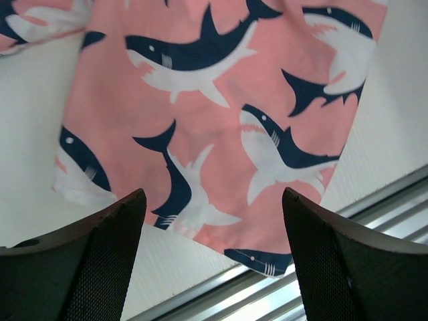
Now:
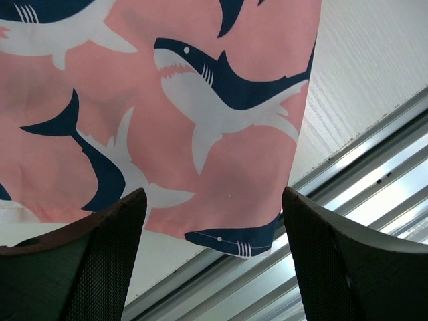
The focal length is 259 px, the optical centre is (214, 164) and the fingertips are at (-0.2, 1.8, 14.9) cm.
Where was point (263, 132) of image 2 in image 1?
[304, 186]
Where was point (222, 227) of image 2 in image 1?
[256, 249]
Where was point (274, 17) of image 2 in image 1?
[328, 116]
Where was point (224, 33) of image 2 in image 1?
[292, 115]
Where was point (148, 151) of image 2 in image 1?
[215, 179]
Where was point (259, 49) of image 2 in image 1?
[314, 133]
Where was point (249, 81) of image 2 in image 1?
[302, 151]
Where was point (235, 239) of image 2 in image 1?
[264, 260]
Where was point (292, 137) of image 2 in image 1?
[320, 194]
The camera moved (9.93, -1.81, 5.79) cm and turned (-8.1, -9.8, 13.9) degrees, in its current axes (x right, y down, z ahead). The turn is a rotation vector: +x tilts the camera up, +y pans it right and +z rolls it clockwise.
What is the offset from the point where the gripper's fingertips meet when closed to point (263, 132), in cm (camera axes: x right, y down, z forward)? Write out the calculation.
In image 1: (304, 186)
Lens distortion: small
Without the rotation = (304, 186) rotated by (8.1, 9.8, -13.9) degrees = (356, 120)
Parallax in x = 356 − 263 = 93 px
Pixels from centre = 356 − 214 = 142 px
Depth = (focal length × move right − pixels from centre × move ahead) / parallax = (259 × 9.93 − 142 × 5.79) / 93 = (2571.87 − 822.18) / 93 = 1749.69 / 93 = 18.8 cm
Right of the camera = (x − centre x) × depth / focal length = (263 − 214) × 18.8 / 259 = 3.6 cm
Down from the camera = (y − centre y) × depth / focal length = (132 − 164) × 18.8 / 259 = -2.3 cm
Offset = (right, down, depth) − fingertips = (3.6, -2.3, 18.8) − (-0.2, 1.8, 14.9) = (3.8, -4.1, 3.9) cm
Would closing now pinch that exact spot? no
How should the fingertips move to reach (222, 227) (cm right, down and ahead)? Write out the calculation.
In image 1: (256, 249)
Lens distortion: small
Without the rotation = (256, 249) rotated by (8.1, 9.8, -13.9) degrees = (316, 195)
Parallax in x = 316 − 222 = 94 px
Pixels from centre = 316 − 214 = 102 px
Depth = (focal length × move right − pixels from centre × move ahead) / parallax = (259 × 9.93 − 102 × 5.79) / 94 = (2571.87 − 590.58) / 94 = 1981.29 / 94 = 21.1 cm
Right of the camera = (x − centre x) × depth / focal length = (222 − 214) × 21.1 / 259 = 0.7 cm
Down from the camera = (y − centre y) × depth / focal length = (227 − 164) × 21.1 / 259 = 5.1 cm
Offset = (right, down, depth) − fingertips = (0.7, 5.1, 21.1) − (-0.2, 1.8, 14.9) = (0.9, 3.3, 6.2) cm
Would closing now pinch that exact spot? no
